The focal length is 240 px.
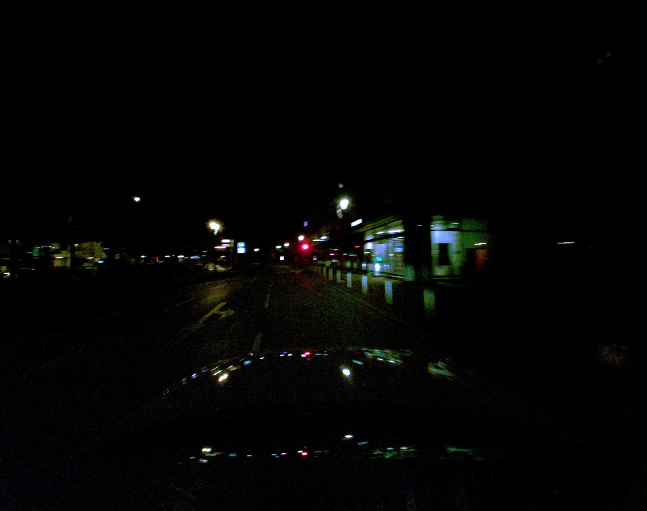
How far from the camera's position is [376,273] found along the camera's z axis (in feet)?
58.3

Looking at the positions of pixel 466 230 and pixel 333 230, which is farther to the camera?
pixel 333 230

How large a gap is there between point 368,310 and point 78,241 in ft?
43.6

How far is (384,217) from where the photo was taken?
1289cm

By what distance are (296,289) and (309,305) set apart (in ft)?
13.0

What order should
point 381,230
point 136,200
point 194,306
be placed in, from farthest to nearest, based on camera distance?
point 381,230 → point 136,200 → point 194,306

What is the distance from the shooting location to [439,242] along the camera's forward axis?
14549mm

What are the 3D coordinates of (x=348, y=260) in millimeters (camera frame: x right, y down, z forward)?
(2033, 654, 24237)

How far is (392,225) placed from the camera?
16549mm

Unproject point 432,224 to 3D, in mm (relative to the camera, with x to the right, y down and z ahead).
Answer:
(5468, -1509, 12715)

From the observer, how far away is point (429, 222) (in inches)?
505

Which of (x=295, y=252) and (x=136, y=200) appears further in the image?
(x=295, y=252)

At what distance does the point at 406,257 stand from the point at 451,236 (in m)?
2.96

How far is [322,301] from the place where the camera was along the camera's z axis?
326 inches

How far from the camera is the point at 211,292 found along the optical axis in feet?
37.9

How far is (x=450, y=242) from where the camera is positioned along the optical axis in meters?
13.7

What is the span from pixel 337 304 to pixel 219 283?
11.0 meters

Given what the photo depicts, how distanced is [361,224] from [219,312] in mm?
10992

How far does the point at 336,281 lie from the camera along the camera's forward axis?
45.3 feet

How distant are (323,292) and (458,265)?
26.2 feet

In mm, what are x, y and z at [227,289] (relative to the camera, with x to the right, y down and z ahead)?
(-5178, 1811, 12493)

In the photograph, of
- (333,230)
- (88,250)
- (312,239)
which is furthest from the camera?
(88,250)

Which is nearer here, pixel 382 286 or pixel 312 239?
pixel 382 286
